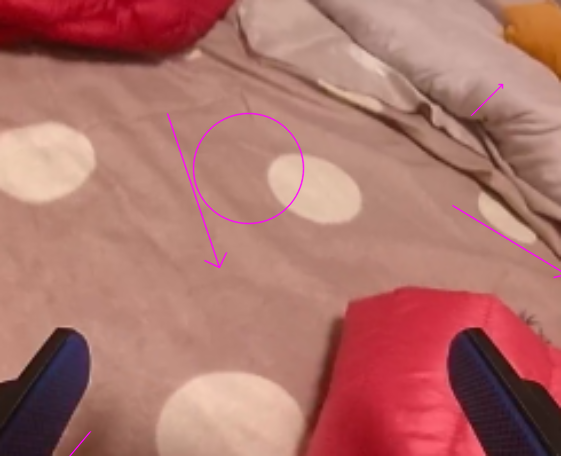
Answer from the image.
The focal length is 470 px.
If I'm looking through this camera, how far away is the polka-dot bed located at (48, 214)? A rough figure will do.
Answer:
236 mm
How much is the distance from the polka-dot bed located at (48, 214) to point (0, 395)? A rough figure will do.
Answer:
182 mm
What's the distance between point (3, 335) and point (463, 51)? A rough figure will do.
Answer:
522 mm
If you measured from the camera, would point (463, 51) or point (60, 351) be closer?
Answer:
Point (60, 351)
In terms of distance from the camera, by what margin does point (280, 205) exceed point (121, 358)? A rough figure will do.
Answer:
103 mm
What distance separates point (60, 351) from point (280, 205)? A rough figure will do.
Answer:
222 mm
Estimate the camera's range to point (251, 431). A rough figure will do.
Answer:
201 mm
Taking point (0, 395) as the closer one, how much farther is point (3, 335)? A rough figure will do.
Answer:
111 mm
